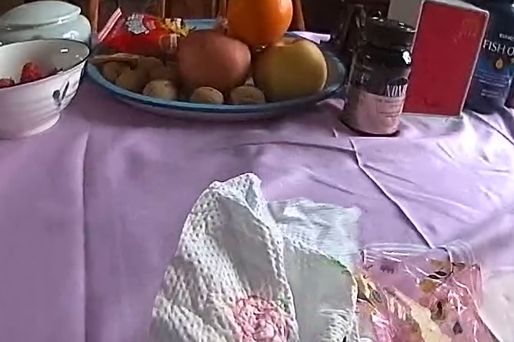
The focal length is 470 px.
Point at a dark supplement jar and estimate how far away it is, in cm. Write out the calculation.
Location: (382, 80)
Edge pixels: (351, 72), (408, 84)
Span in pixels = √((408 - 351)² + (84 - 72)²) = 58 px
Actual span ≈ 5.8 cm
Depth = focal length · actual span / span in pixels = 470 · 5.8 / 58 = 47.0 cm
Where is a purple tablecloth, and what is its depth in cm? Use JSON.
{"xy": [21, 234], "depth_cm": 27.9}
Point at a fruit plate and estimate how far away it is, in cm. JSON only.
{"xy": [221, 80], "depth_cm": 45.3}
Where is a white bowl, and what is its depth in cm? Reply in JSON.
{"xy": [17, 87], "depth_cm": 33.0}
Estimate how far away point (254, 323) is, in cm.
10.5
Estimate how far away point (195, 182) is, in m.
0.355
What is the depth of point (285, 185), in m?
0.368
